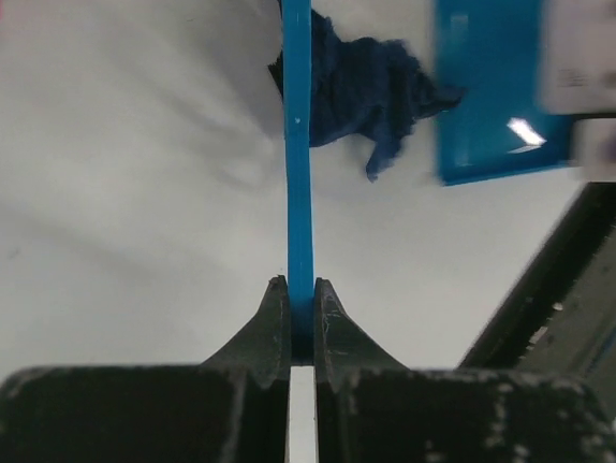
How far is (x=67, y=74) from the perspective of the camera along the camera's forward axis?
0.646 feet

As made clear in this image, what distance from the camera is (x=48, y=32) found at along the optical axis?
0.627 feet

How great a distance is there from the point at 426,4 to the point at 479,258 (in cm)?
15.7

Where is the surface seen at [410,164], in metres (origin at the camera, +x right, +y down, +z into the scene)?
(0.061, -0.039, 0.247)

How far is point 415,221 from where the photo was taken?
0.258m

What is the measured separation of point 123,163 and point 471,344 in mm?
251

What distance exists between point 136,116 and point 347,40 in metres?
0.115

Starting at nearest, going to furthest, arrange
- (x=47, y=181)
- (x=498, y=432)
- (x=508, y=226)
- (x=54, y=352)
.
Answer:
(x=498, y=432)
(x=47, y=181)
(x=54, y=352)
(x=508, y=226)

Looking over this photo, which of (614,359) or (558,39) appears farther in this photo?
(614,359)

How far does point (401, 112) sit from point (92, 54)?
15.5 centimetres

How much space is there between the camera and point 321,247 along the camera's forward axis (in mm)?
249

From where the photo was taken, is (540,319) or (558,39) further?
(540,319)

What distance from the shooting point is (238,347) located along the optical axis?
0.085 metres

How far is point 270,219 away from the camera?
0.237 metres

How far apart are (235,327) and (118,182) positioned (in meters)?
0.104

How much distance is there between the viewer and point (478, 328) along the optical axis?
0.291m

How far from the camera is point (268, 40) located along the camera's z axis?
21.2 cm

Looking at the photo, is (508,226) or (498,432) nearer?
(498,432)

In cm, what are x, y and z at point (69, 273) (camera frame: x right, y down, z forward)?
(-12.6, 2.2, 22.1)

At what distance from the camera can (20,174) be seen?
0.204 meters

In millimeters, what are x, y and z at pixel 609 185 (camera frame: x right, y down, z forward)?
(213, -33, 292)

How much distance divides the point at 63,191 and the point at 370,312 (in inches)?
7.37

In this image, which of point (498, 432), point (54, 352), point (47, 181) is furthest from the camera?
point (54, 352)
